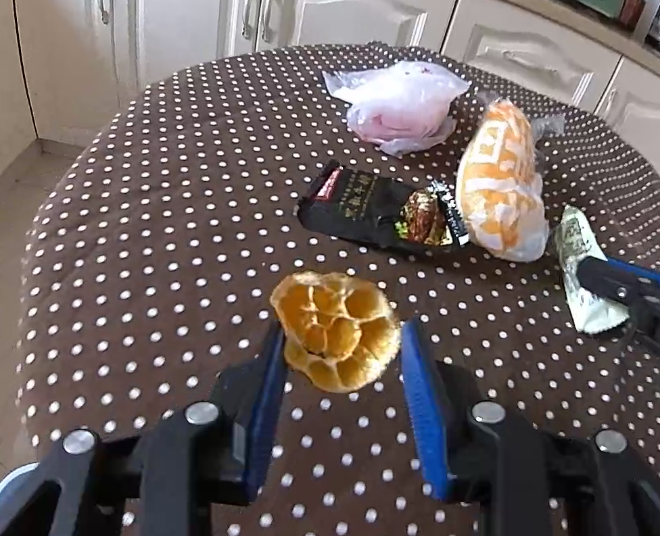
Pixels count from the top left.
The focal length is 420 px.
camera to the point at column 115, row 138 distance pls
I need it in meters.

Around 0.242 metres.

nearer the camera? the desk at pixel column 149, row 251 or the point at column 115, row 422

Going with the point at column 115, row 422.

